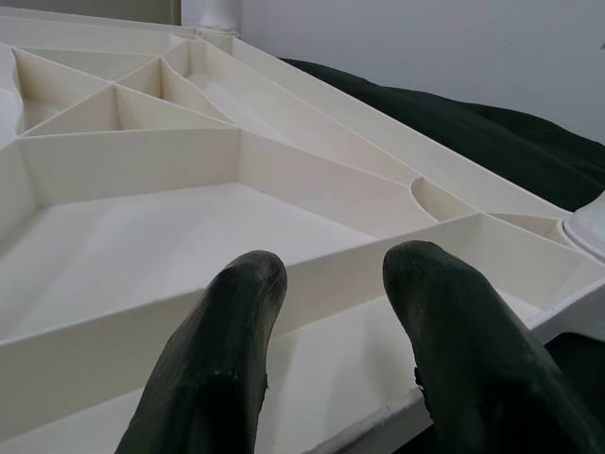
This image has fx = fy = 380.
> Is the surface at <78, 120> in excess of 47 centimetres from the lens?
no
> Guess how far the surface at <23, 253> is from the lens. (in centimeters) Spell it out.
fifteen centimetres
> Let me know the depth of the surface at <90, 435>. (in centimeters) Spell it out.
ten centimetres
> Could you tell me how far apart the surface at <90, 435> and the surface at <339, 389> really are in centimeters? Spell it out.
seven centimetres
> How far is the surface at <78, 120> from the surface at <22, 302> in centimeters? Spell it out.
eleven centimetres
